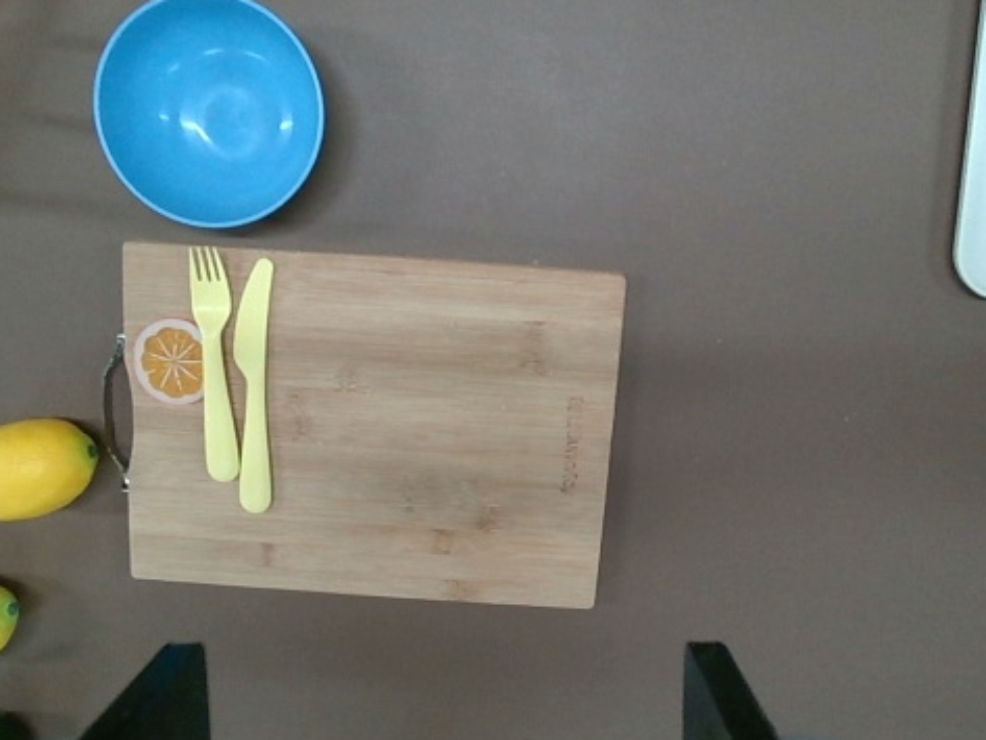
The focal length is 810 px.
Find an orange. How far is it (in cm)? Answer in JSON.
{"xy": [169, 357], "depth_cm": 53.3}
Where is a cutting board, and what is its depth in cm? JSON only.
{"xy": [442, 392], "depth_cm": 54.1}
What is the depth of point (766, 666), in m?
0.59
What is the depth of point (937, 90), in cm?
51.6
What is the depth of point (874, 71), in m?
0.51
